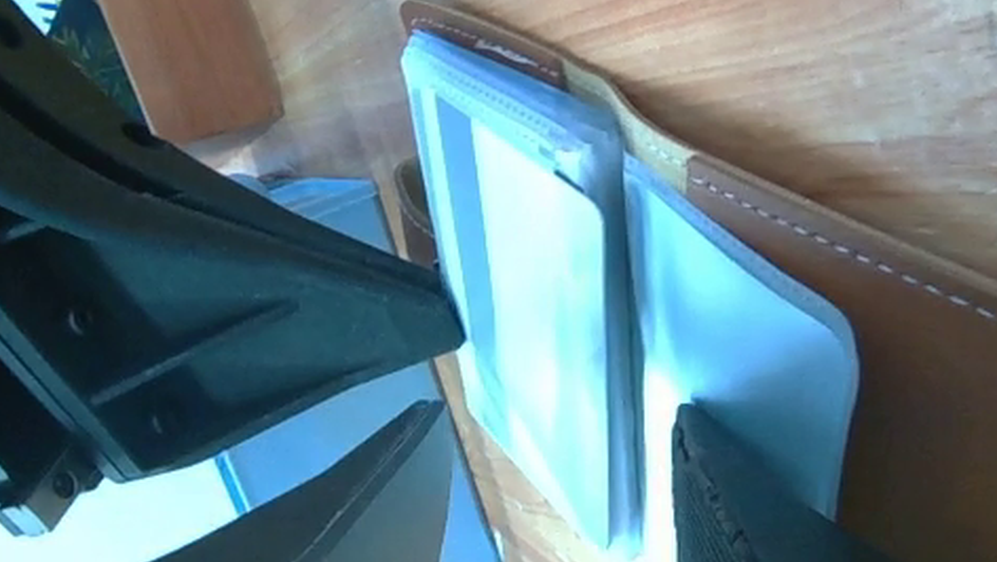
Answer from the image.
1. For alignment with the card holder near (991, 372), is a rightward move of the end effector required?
Yes.
